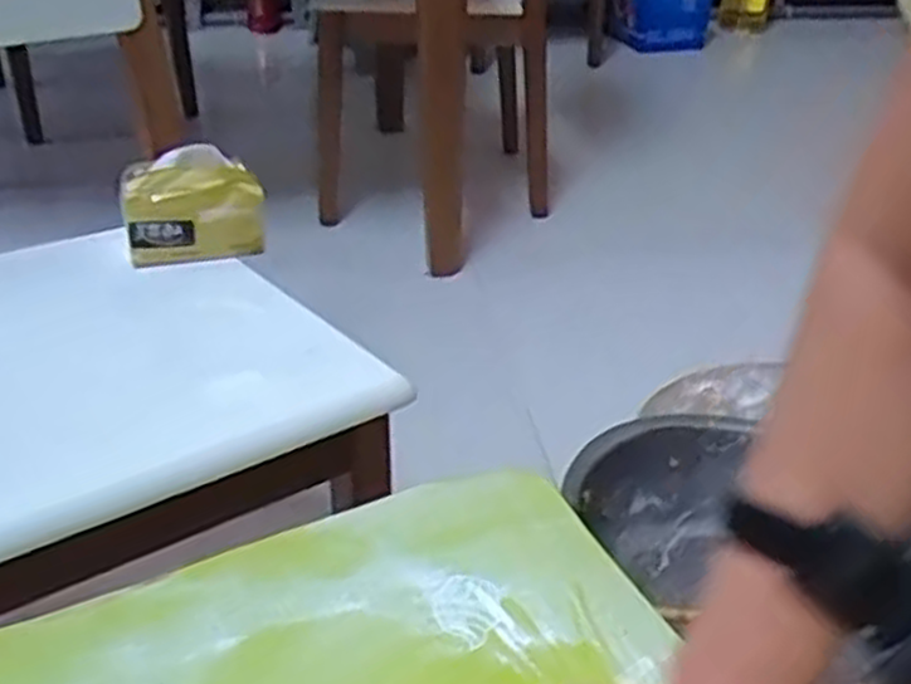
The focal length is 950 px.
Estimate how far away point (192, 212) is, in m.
0.83
